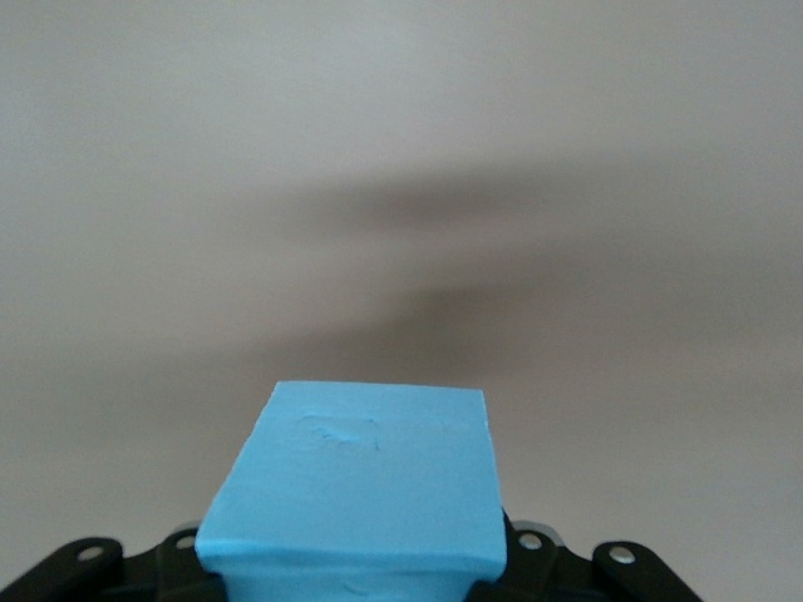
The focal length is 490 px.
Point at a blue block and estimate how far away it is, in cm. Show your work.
Position in the image: (358, 494)
Endpoints: (218, 491), (498, 491)
Size in pixels = 498 - 218 = 280 px
Actual size ≈ 6.4 cm
Distance = focal length · actual size / size in pixels = 490 · 6.4 / 280 = 11.2 cm
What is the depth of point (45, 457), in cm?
33.9
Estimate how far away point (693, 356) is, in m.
0.325
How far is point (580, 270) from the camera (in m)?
0.302
